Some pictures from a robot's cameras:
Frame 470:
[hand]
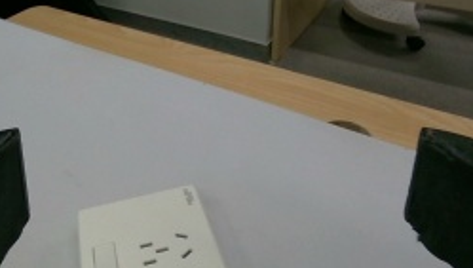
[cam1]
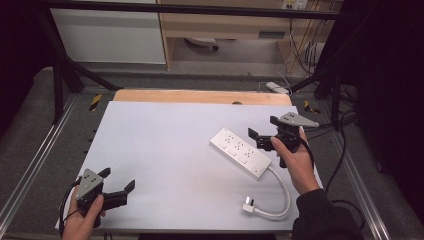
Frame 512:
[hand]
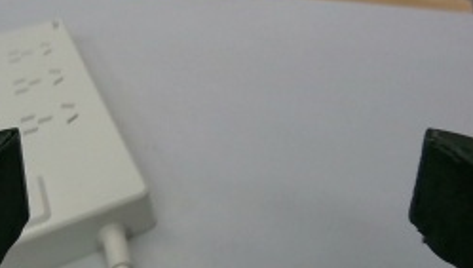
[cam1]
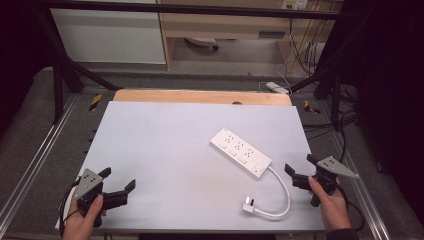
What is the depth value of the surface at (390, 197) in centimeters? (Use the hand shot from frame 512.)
21.3
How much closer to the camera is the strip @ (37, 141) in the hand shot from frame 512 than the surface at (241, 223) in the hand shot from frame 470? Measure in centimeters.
10.2
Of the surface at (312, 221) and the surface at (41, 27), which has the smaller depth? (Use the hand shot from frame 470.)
surface at (312, 221)
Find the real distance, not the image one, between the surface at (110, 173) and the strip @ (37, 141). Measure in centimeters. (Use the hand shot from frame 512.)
5.0
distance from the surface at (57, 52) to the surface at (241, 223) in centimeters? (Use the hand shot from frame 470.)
34.2
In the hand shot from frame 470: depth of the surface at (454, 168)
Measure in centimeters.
8.7
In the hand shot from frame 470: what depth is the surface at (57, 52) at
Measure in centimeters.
49.5
